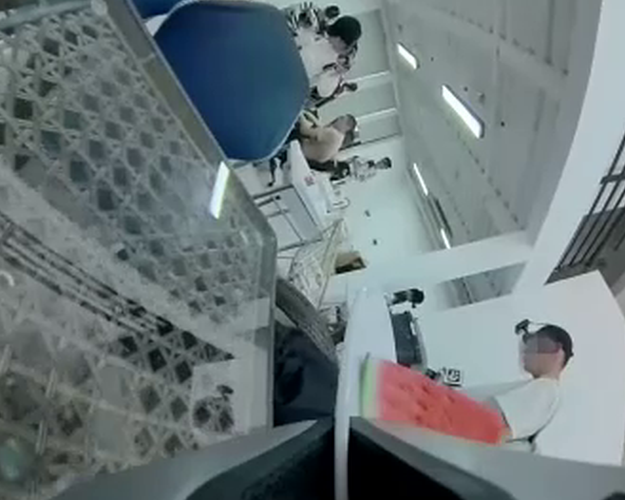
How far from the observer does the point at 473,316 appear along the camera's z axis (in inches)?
117.24

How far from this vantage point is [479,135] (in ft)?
9.124

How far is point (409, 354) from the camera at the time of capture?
238.5 cm

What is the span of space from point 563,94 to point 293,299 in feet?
7.755

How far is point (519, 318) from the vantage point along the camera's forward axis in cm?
277.2

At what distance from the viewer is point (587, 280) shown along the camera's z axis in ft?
8.780

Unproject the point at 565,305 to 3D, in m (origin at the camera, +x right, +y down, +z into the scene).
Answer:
(2.985, 0.598, 2.642)

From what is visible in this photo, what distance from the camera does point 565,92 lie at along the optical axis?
54.43 inches

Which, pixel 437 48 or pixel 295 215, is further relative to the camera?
pixel 437 48

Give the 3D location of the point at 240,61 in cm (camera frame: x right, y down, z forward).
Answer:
(-18.1, -46.4, 64.5)

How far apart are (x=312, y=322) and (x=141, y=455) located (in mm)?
658

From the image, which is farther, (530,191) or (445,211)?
(445,211)

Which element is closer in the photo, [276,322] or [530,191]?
[276,322]

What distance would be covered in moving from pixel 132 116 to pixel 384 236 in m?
5.203

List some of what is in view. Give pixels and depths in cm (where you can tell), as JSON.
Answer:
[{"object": "table", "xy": [8, 236]}, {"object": "slice", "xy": [430, 402], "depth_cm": 11.7}]

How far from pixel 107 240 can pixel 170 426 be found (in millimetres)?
199

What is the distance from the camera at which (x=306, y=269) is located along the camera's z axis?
59.10 inches

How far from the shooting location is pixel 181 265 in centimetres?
36.0
